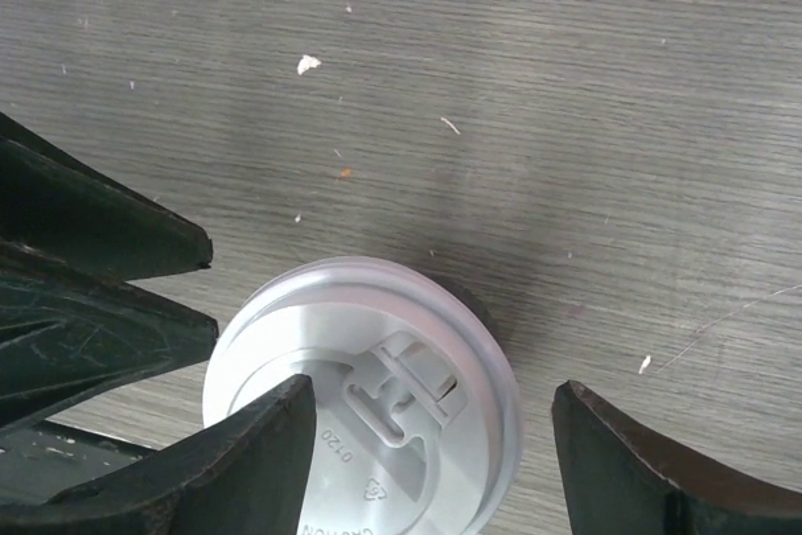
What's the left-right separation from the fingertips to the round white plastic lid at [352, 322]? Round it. 2 cm left.
